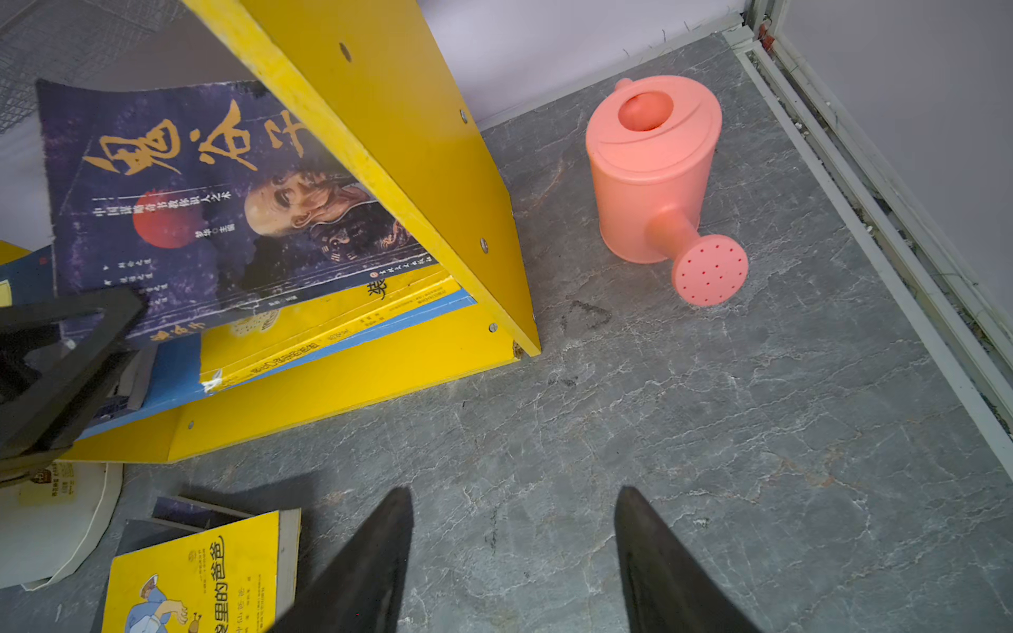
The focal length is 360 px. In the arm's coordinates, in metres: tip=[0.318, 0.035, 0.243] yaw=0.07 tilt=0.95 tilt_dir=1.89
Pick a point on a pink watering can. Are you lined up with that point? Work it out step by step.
Pink watering can: pixel (659, 165)
Going straight down, the gripper lands at: (601, 491)
Offset right in the image ≈ 0.075 m
Offset up in the image ≈ 0.194 m
Image right, in the arm's axes = (cos(yaw), sin(yaw)) = (cos(0.07), sin(0.07)) = (0.998, 0.070)
Image up, in the arm's axes = (-sin(yaw), cos(yaw)) = (-0.070, 0.998)
Move = offset right × image right + offset up × image up = 0.075 × (0.998, 0.070) + 0.194 × (-0.070, 0.998) = (0.061, 0.199) m
New position = tip + move = (0.318, 0.035) + (0.061, 0.199) = (0.379, 0.234) m
Distance to move = √(0.061² + 0.199²) = 0.208 m
Lined up (within 0.02 m)? 0.208 ≥ 0.02, so no
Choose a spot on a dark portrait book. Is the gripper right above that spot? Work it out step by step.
Dark portrait book: pixel (206, 207)
Going straight down, the gripper lands at: (601, 491)
Offset right in the image ≈ -0.197 m
Offset up in the image ≈ 0.150 m
Image right, in the arm's axes = (cos(yaw), sin(yaw)) = (cos(0.07), sin(0.07)) = (0.998, 0.070)
Image up, in the arm's axes = (-sin(yaw), cos(yaw)) = (-0.070, 0.998)
Move = offset right × image right + offset up × image up = -0.197 × (0.998, 0.070) + 0.150 × (-0.070, 0.998) = (-0.207, 0.136) m
New position = tip + move = (0.318, 0.035) + (-0.207, 0.136) = (0.111, 0.171) m
Distance to move = √((-0.207)² + 0.136²) = 0.248 m
Lined up (within 0.02 m)? 0.248 ≥ 0.02, so no
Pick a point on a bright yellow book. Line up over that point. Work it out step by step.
Bright yellow book: pixel (212, 581)
Going straight down, the gripper lands at: (601, 491)
Offset right in the image ≈ -0.353 m
Offset up in the image ≈ -0.068 m
Image right, in the arm's axes = (cos(yaw), sin(yaw)) = (cos(0.07), sin(0.07)) = (0.998, 0.070)
Image up, in the arm's axes = (-sin(yaw), cos(yaw)) = (-0.070, 0.998)
Move = offset right × image right + offset up × image up = -0.353 × (0.998, 0.070) + (-0.068) × (-0.070, 0.998) = (-0.348, -0.093) m
New position = tip + move = (0.318, 0.035) + (-0.348, -0.093) = (-0.030, -0.058) m
Distance to move = √((-0.348)² + (-0.093)²) = 0.360 m
Lined up before moving (within 0.02 m)? 0.360 ≥ 0.02, so no
